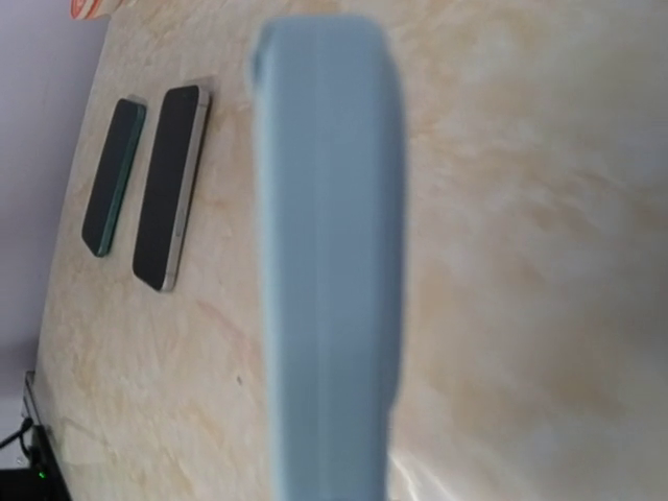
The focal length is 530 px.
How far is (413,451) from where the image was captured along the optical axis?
0.633 feet

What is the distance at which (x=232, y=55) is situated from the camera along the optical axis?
0.342m

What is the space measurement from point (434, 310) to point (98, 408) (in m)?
0.383

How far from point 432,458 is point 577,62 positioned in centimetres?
14.8

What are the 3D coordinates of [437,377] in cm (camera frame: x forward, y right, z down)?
(19.0, 4.0, 4.6)

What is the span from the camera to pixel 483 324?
17.9cm

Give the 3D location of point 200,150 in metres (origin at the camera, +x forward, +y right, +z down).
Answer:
(0.357, -0.088, -0.069)

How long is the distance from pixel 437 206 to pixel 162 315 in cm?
24.3

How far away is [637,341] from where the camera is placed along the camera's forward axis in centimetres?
13.9

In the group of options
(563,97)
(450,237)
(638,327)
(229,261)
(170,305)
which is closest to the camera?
(638,327)

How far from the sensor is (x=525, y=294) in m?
0.168

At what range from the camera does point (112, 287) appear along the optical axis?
45.9 cm

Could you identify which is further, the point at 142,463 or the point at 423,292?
the point at 142,463

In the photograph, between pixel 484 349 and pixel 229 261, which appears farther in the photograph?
pixel 229 261

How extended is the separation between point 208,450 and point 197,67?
0.269 metres

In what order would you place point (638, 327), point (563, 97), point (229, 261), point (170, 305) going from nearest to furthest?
point (638, 327) → point (563, 97) → point (229, 261) → point (170, 305)

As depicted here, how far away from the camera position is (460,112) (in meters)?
0.197

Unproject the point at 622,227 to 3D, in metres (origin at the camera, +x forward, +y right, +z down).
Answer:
(0.147, 0.087, -0.007)

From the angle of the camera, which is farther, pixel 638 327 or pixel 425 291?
pixel 425 291

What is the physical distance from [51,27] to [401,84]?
0.591 metres

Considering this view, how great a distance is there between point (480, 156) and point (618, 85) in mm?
54

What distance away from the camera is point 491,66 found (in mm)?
189

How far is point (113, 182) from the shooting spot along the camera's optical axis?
1.518 ft
